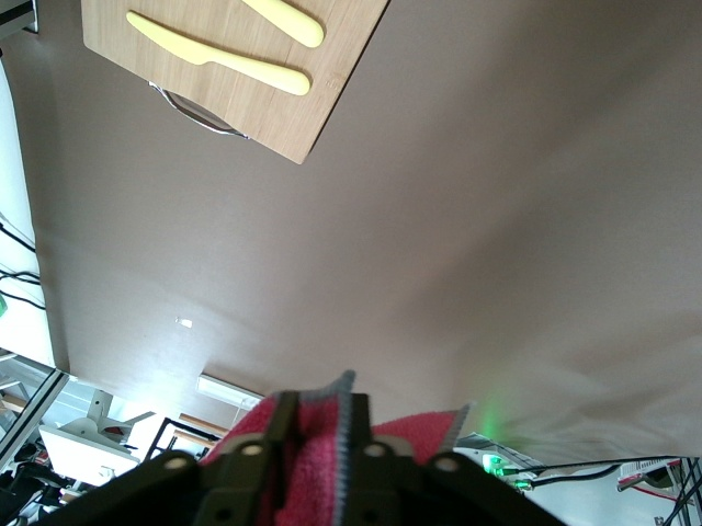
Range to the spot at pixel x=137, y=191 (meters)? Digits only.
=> 0.567
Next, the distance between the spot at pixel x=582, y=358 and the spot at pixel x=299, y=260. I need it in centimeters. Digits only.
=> 44.0
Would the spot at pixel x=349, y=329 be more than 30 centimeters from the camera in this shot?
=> Yes.
